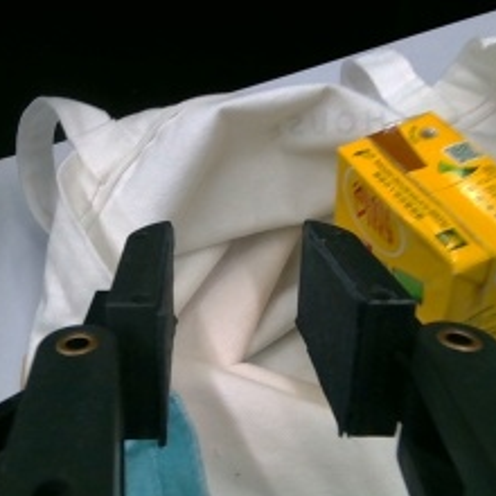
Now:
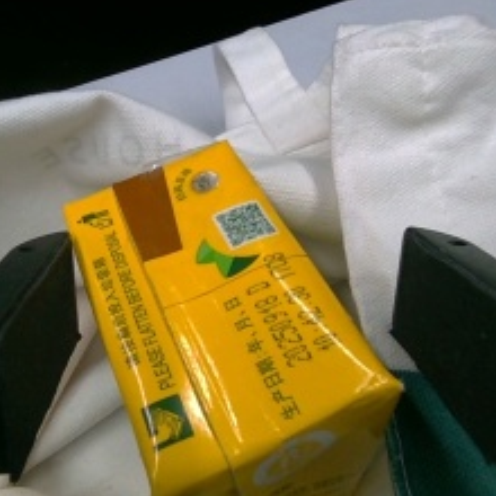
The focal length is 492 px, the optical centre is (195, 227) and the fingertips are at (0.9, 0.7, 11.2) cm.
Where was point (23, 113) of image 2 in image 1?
[278, 97]
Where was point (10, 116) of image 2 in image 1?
[269, 98]
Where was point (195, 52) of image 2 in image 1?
[321, 68]
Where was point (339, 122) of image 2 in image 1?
out of view
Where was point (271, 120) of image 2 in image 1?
[412, 108]
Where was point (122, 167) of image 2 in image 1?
[337, 134]
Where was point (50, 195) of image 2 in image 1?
[268, 159]
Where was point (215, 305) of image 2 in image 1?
[460, 190]
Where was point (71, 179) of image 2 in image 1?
[284, 147]
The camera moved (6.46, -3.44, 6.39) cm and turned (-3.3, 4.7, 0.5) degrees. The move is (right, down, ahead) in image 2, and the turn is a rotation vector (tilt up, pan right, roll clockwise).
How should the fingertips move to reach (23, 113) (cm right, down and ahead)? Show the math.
Same point in image 1: (278, 97)
Lens distortion: small
Corrected for the turn = (278, 97) rotated by (3.3, -4.7, -0.5) degrees = (237, 67)
Disparity in x = 237 - 23 = 214 px
Pixels from centre = 237 - 195 = 42 px
Depth = (focal length * move right - pixels from centre * move ahead) / disparity = (492 * 6.46 - 42 * 6.39) / 214 = (3178.32 - 268.38) / 214 = 2909.94 / 214 = 13.6 cm
Right of the camera = (x - centre x) * depth / focal length = (23 - 195) * 13.6 / 492 = -4.8 cm
Down from the camera = (y - centre y) * depth / focal length = (113 - 227) * 13.6 / 492 = -3.2 cm
Offset = (right, down, depth) - fingertips = (-4.8, -3.2, 13.6) - (0.9, 0.7, 11.2) = (-5.7, -3.9, 2.4) cm
Between the fingers? no
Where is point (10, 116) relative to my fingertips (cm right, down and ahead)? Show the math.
Same point in image 1: (269, 98)
Lens distortion: small
Corrected for the turn = (269, 98) rotated by (3.3, -4.7, -0.5) degrees = (228, 68)
Disparity in x = 228 - 10 = 218 px
Pixels from centre = 228 - 195 = 33 px
Depth = (focal length * move right - pixels from centre * move ahead) / disparity = (492 * 6.46 - 33 * 6.39) / 218 = (3178.32 - 210.87) / 218 = 2967.45 / 218 = 13.6 cm
Right of the camera = (x - centre x) * depth / focal length = (10 - 195) * 13.6 / 492 = -5.1 cm
Down from the camera = (y - centre y) * depth / focal length = (116 - 227) * 13.6 / 492 = -3.1 cm
Offset = (right, down, depth) - fingertips = (-5.1, -3.1, 13.6) - (0.9, 0.7, 11.2) = (-6.0, -3.8, 2.4) cm
Between the fingers? no
